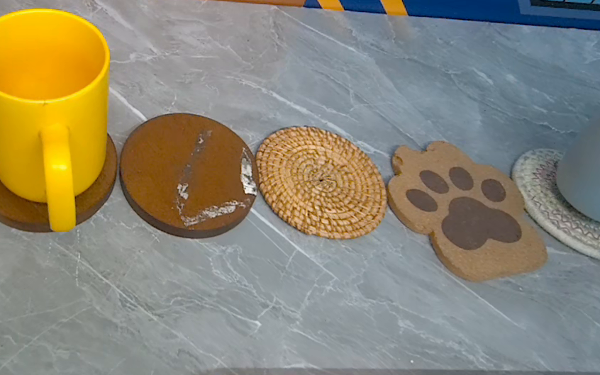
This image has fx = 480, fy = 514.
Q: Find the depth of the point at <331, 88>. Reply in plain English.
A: Roughly 49.4 cm from the viewpoint.
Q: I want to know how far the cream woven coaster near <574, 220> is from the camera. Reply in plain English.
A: The camera is 46.9 cm from the cream woven coaster near <574, 220>.
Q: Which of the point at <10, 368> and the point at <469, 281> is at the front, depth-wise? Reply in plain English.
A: The point at <10, 368> sits closer.
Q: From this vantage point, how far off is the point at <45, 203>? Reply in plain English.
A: 29.9 cm, roughly.
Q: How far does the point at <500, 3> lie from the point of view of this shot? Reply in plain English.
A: The depth is 68.3 cm.
